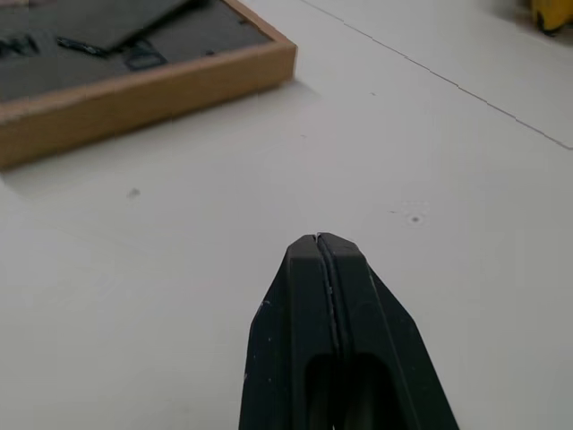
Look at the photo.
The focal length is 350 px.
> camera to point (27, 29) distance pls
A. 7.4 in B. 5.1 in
A
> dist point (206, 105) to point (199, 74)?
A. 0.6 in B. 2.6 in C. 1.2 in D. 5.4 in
C
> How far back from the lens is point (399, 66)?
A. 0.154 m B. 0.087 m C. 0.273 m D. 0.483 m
C
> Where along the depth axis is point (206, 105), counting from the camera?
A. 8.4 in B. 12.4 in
A
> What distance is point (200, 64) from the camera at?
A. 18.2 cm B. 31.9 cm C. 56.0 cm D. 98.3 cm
A
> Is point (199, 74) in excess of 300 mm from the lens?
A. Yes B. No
B
